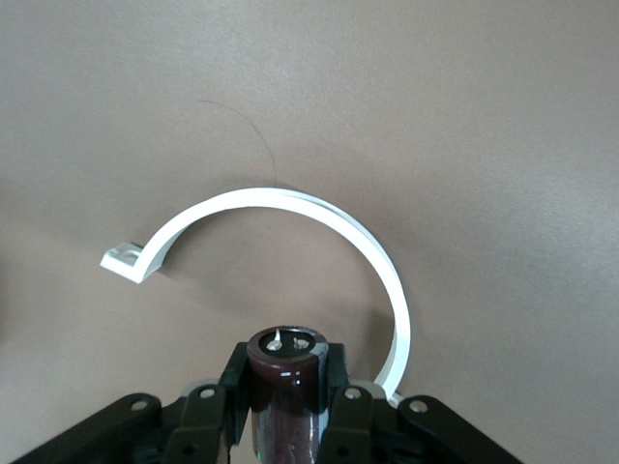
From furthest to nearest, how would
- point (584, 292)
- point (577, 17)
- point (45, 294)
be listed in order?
point (45, 294), point (584, 292), point (577, 17)

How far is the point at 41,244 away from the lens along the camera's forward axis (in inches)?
9.31

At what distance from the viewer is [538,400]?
0.225m

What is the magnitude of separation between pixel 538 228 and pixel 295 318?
146mm

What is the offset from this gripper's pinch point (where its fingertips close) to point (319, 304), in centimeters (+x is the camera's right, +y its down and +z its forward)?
(1.5, -2.1, 6.1)

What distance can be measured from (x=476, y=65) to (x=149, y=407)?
20.1cm

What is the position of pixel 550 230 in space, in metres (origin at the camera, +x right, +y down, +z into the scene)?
(0.128, -0.003, 0.200)

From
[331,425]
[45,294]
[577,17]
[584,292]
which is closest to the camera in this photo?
[331,425]

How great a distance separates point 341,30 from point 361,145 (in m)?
0.057

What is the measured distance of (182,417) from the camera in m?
0.105

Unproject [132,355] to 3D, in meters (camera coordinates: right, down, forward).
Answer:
(-0.121, 0.080, 0.250)

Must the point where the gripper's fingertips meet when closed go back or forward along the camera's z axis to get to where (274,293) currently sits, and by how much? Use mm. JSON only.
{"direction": "forward", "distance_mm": 62}

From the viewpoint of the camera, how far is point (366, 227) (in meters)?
0.210

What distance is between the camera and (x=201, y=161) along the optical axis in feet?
0.694

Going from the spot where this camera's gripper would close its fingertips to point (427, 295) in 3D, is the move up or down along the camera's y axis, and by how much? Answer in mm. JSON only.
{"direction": "up", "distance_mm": 28}

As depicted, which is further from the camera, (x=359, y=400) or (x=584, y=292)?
(x=584, y=292)

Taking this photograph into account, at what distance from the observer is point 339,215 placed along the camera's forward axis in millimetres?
207

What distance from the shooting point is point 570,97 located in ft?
0.601

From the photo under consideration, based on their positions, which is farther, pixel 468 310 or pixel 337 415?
pixel 468 310

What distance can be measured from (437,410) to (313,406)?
47 millimetres

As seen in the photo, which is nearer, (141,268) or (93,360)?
(141,268)

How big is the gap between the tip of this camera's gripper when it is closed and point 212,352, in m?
0.096

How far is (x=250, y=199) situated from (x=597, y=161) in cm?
17.7

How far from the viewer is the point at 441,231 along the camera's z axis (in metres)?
0.206

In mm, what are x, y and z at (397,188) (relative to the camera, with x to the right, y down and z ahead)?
(46, -26, 203)

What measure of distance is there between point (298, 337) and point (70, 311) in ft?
0.609

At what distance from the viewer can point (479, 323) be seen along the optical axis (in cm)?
21.7
